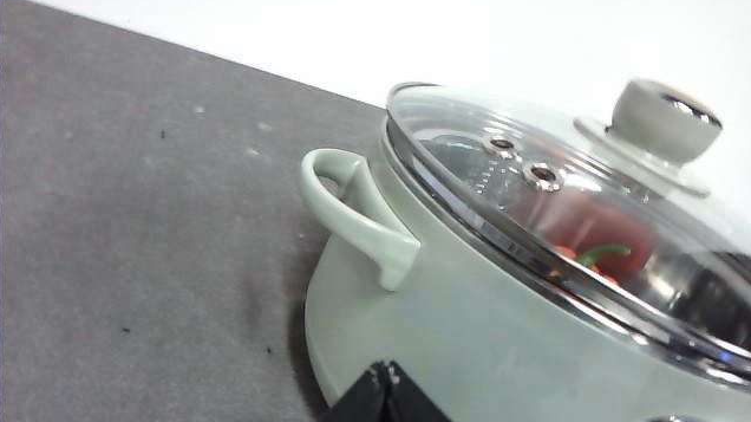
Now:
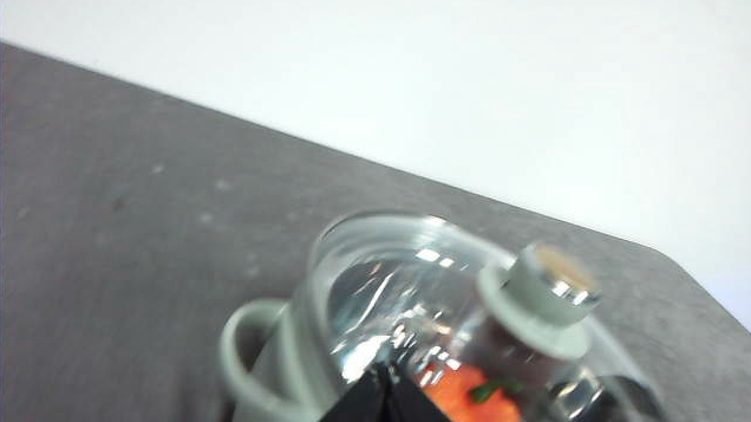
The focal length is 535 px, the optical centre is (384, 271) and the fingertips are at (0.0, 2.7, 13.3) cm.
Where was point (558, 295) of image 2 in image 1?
[680, 116]
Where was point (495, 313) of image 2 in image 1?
[604, 150]
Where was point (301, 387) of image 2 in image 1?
[398, 221]
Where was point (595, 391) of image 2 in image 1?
[700, 266]
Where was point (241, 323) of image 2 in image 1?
[317, 164]
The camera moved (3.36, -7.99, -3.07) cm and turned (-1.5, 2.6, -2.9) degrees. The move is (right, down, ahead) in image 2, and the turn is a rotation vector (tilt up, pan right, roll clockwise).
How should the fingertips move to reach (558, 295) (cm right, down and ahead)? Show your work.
Same point in image 1: (680, 116)
Lens distortion: small
Corrected for the turn = (680, 116) rotated by (1.5, -2.6, 2.9) degrees = (659, 119)
Parallax in y = 119 - 295 = -176 px
Pixels from centre = 119 - 271 = -152 px
Depth = (focal length * move down - pixels from centre * move ahead) / parallax = (535 * (-7.99) - (-152) * (-3.07)) / (-176) = (-4274.65 - 466.64) / (-176) = -4741.29 / (-176) = 26.9 cm
Right of the camera = (x - centre x) * depth / focal length = (558 - 384) * 26.9 / 535 = 8.7 cm
Down from the camera = (y - centre y) * depth / focal length = (295 - 271) * 26.9 / 535 = 1.2 cm
From the fingertips = (right, down, depth) - fingertips = (8.7, 1.2, 26.9) - (0.0, 2.7, 13.3) = (8.7, -1.5, 13.6) cm
Between the fingers? no
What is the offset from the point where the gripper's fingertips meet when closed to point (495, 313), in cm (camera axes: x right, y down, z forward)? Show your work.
Same point in image 1: (604, 150)
Lens distortion: small
Corrected for the turn = (604, 150) rotated by (1.5, -2.6, 2.9) degrees = (583, 148)
Parallax in y = 148 - 313 = -165 px
Pixels from centre = 148 - 271 = -123 px
Depth = (focal length * move down - pixels from centre * move ahead) / parallax = (535 * (-7.99) - (-123) * (-3.07)) / (-165) = (-4274.65 - 377.61) / (-165) = -4652.26 / (-165) = 28.2 cm
Right of the camera = (x - centre x) * depth / focal length = (495 - 384) * 28.2 / 535 = 5.9 cm
Down from the camera = (y - centre y) * depth / focal length = (313 - 271) * 28.2 / 535 = 2.2 cm
From the fingertips = (right, down, depth) - fingertips = (5.9, 2.2, 28.2) - (0.0, 2.7, 13.3) = (5.9, -0.5, 14.9) cm
Between the fingers? no
